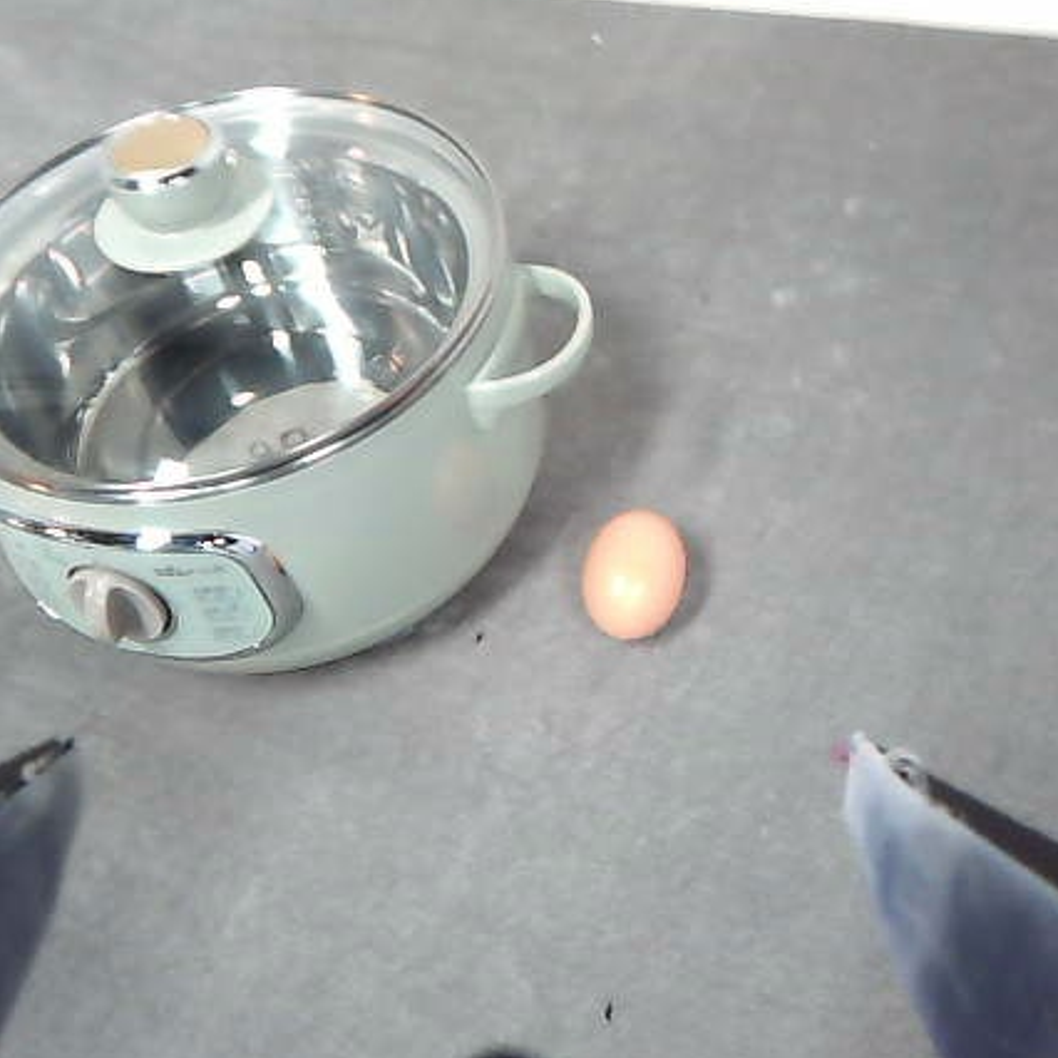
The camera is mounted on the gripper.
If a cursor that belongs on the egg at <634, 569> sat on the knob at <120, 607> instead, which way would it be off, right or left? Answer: Left
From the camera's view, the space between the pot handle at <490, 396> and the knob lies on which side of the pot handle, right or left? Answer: Left
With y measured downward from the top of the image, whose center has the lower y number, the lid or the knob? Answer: The lid
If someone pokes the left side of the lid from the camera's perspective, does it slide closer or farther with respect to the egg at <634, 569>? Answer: Closer
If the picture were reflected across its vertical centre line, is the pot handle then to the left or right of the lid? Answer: Left
